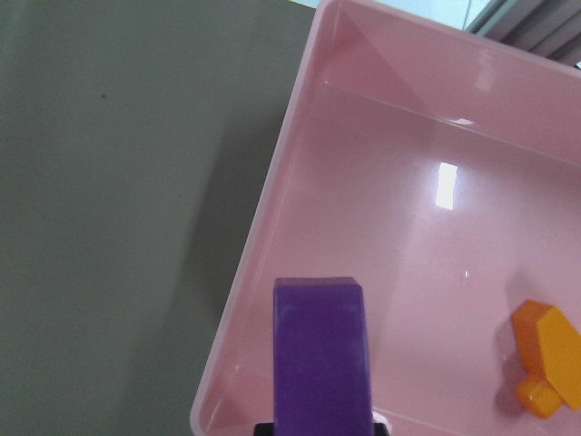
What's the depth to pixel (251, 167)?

Pixel (251, 167) sits about 12.7 inches away.

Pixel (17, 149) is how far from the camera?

Looks like 12.5 inches.

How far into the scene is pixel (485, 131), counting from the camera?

About 12.9 inches.

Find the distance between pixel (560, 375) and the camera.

Estimated at 11.5 inches.

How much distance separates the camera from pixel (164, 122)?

Close to 12.8 inches.

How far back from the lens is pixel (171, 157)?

That's 12.7 inches.

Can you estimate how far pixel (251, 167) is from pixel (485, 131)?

I get 7.2 inches.

